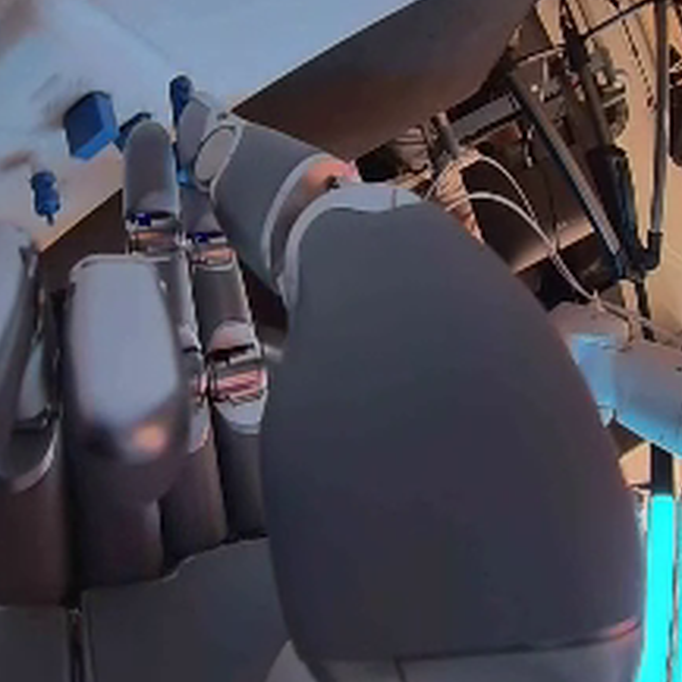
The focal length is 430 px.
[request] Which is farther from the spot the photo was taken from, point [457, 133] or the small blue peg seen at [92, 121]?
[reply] Point [457, 133].
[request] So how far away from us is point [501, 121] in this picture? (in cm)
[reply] 136.8 cm.
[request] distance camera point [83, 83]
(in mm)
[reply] 141 mm.
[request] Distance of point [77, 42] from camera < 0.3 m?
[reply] Yep.
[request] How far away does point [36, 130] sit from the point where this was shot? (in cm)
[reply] 14.8 cm.
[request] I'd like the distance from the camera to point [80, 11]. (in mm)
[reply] 111 mm.
